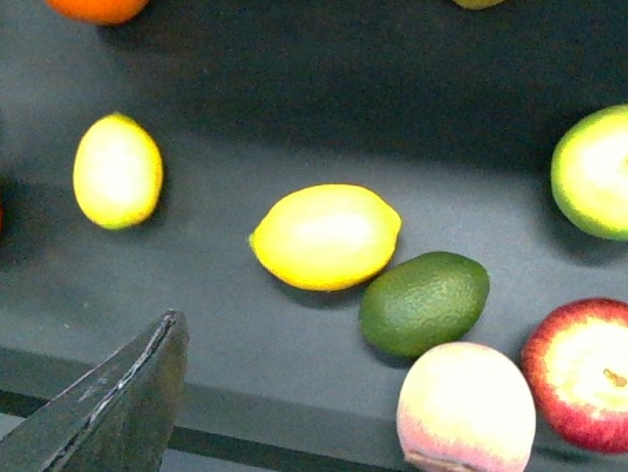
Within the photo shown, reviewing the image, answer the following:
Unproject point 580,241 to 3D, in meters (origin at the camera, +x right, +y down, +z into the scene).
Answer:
(0.174, 0.004, 0.345)

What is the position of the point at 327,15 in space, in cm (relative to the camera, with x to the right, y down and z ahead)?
(1.1, -17.5, 42.8)

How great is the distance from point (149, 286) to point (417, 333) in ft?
0.64

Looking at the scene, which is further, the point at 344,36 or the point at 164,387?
the point at 344,36

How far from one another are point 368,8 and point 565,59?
155 millimetres

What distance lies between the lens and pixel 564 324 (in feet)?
0.92

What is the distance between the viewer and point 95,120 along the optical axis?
1.442 feet

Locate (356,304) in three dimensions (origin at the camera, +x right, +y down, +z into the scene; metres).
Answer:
(0.029, 0.045, 0.365)

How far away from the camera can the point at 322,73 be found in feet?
1.36

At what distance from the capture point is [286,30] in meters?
0.43

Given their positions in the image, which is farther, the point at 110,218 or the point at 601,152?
the point at 110,218

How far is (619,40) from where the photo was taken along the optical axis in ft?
1.25

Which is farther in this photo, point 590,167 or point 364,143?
point 364,143

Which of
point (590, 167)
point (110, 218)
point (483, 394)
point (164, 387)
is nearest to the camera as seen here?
point (164, 387)

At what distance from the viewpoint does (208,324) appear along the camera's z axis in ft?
1.25

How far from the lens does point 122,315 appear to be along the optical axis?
39.4cm

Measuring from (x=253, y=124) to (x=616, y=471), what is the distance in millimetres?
330

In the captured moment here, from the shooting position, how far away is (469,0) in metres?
0.39

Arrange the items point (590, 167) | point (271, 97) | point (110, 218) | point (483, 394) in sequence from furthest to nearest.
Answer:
point (271, 97)
point (110, 218)
point (590, 167)
point (483, 394)

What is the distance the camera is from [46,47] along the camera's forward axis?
467 mm

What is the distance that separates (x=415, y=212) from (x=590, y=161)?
11.7cm

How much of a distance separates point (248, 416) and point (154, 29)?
0.31 m
